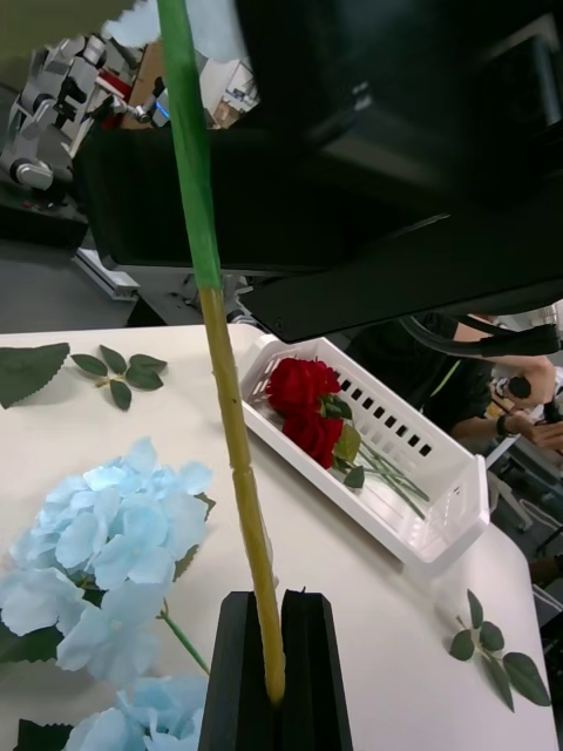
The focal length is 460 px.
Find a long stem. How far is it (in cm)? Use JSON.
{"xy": [178, 635], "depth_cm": 33.7}
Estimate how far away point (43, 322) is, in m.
2.000
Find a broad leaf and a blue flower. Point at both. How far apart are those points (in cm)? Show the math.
Broad leaf: at (521, 671), depth ≈ 52.8 cm
Blue flower: at (120, 640), depth ≈ 25.9 cm
Offset across the image ≈ 41.9 cm
Depth offset = 52.8 − 25.9 = 26.9 cm
Distance = √(offset across the image² + depth offset²) = √(41.9² + 26.9²) = 49.8 cm
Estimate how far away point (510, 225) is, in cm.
8.6
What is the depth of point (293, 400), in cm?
63.8
